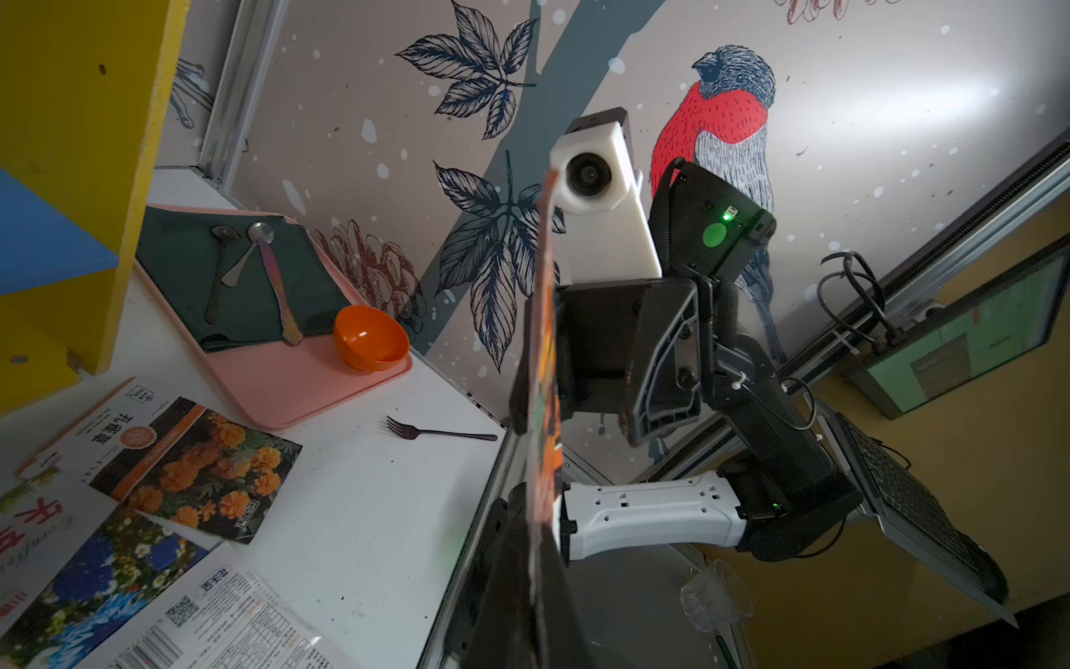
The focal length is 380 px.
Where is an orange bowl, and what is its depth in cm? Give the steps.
Pixel: (370, 338)
Edge pixels: (337, 348), (402, 326)
Size in the image = √((402 − 337)² + (348 − 326)²) = 69 px
Real size ≈ 10.9 cm
Depth = focal length × real size ÷ size in the image = 380 × 10.9 ÷ 69 = 60.0 cm
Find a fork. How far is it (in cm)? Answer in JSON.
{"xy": [439, 431], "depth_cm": 60.1}
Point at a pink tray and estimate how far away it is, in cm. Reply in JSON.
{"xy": [290, 394], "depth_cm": 47.9}
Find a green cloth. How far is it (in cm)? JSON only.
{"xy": [185, 260], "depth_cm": 51.1}
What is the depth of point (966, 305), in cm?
40.8
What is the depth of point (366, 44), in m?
0.598
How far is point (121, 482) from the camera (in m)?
0.322
